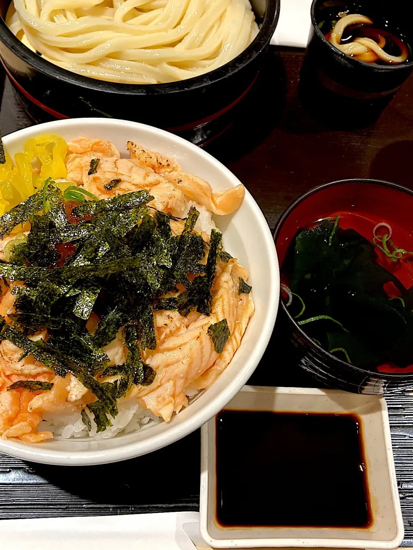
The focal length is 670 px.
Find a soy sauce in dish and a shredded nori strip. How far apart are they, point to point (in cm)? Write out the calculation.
Soy sauce in dish: at (291, 469), depth: about 34.1 cm
Shredded nori strip: at (202, 283), depth: about 28.5 cm
Difference in the image plane: about 10.5 cm
Depth difference = 34.1 - 28.5 = 5.6 cm
Distance = sqrt(difference in the image plane^2 + depth difference^2) = sqrt(10.5^2 + 5.6^2) = 11.9 cm
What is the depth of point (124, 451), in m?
0.26
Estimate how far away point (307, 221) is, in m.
0.37
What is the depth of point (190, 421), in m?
0.27
